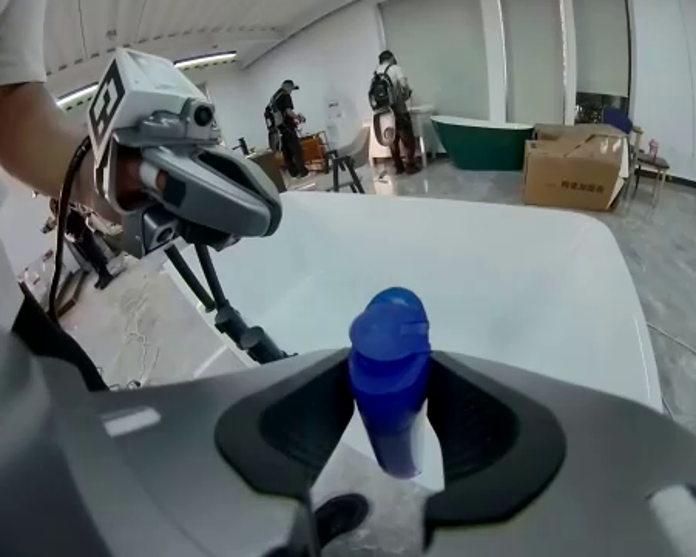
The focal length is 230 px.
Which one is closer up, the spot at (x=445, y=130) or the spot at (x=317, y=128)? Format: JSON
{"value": "spot at (x=445, y=130)"}

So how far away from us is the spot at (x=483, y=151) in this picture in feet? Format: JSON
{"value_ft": 7.1}

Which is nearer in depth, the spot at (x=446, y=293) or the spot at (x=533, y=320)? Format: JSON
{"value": "spot at (x=533, y=320)"}

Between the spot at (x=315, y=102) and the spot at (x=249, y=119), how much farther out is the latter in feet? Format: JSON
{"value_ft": 4.3}

